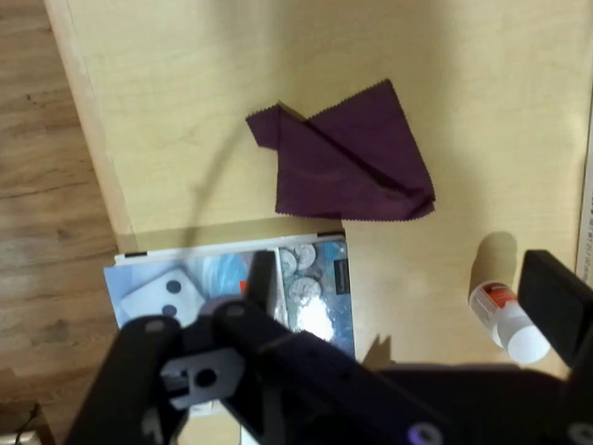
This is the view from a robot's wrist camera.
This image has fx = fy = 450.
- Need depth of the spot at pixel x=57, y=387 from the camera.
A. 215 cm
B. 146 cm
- B
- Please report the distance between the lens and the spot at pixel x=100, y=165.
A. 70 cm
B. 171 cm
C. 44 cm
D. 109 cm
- C
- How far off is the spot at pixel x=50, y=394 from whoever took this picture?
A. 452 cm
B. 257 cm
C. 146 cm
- C
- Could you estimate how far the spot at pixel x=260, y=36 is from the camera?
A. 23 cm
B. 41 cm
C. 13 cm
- B
